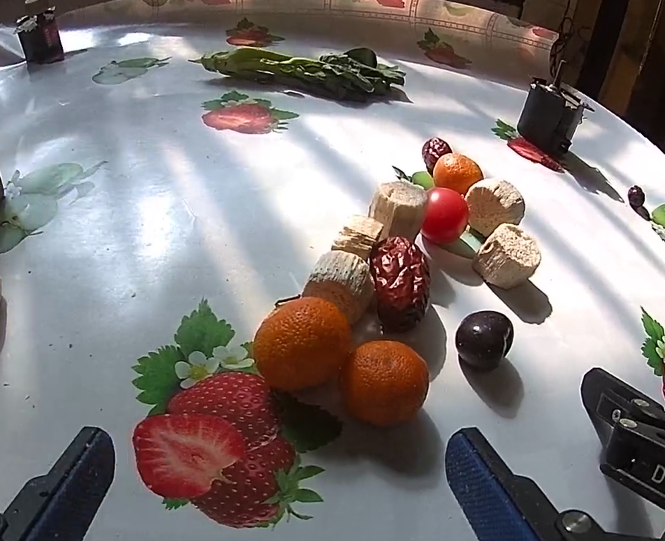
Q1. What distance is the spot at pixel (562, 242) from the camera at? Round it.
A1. About 26cm.

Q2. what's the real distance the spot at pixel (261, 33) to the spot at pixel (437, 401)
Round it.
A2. About 53cm.

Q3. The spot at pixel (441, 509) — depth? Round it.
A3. About 13cm.

